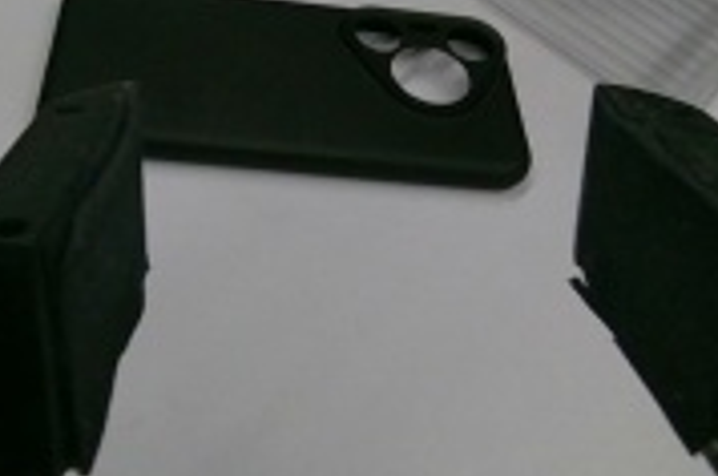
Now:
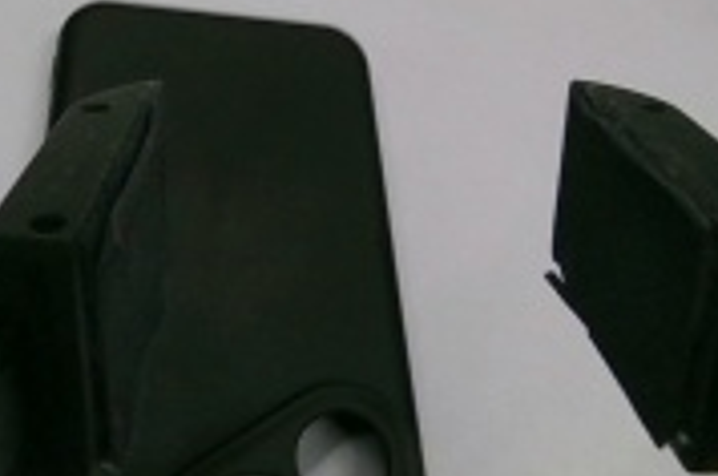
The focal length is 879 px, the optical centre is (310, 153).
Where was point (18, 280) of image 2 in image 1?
on the gripper
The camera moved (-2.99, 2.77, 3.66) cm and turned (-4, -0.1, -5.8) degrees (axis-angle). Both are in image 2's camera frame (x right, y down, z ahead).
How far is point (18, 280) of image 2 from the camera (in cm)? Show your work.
In image 1: it moves with the camera, so can't triangulate
Estimated depth ≈ 7.7 cm
